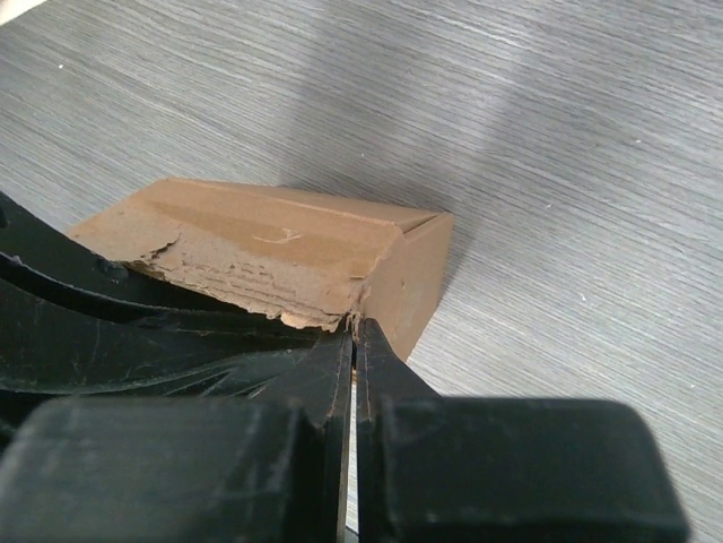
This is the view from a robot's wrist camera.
- depth to point (x=523, y=384) (mm): 258
- farther from camera (point (x=14, y=281) vs point (x=350, y=108)): point (x=350, y=108)
- measured depth of point (x=453, y=95) (mm): 233
- point (x=453, y=95)–point (x=432, y=154) distance (mm): 32
